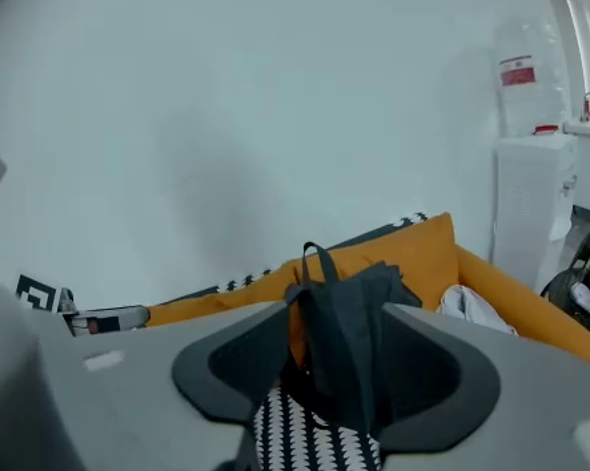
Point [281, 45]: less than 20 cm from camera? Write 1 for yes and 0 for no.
0
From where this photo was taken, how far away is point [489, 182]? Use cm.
approx. 63.2 cm
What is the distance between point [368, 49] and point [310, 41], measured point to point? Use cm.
approx. 18.4 cm
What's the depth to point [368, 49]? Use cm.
approx. 44.6 cm
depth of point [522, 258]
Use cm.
approx. 58.0 cm
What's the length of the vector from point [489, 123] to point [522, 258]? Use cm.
approx. 66.7 cm
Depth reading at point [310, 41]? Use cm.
approx. 44.1 cm
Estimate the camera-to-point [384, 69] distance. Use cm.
approx. 47.1 cm
